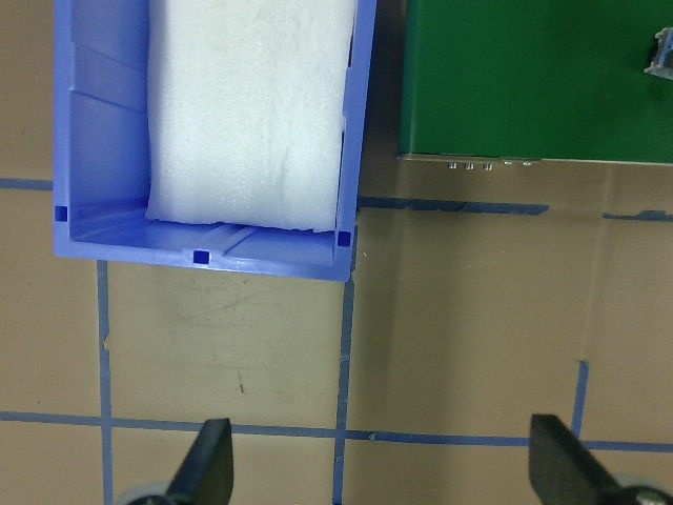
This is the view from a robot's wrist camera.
Can you estimate how far pixel (414, 163) is from pixel (600, 96), in cm?

Around 15.8 cm, point to point.

distance from camera to pixel (219, 367), in cm?

Roughly 48.8 cm.

Tell which is farther away: pixel (443, 484) or pixel (387, 51).

Pixel (443, 484), I'd say.

Please report the distance between the lens and pixel (338, 299). Answer in cm.

47.6 cm from the camera.

What distance is there between pixel (443, 484) and pixel (338, 299), in cm?

About 22.8 cm apart.

In this image, is pixel (68, 411) over 30 cm away from the camera? Yes or no?

yes

Find the real distance, not the image one, between pixel (219, 367) and pixel (68, 411). Answer in cm.

Looks like 16.3 cm.

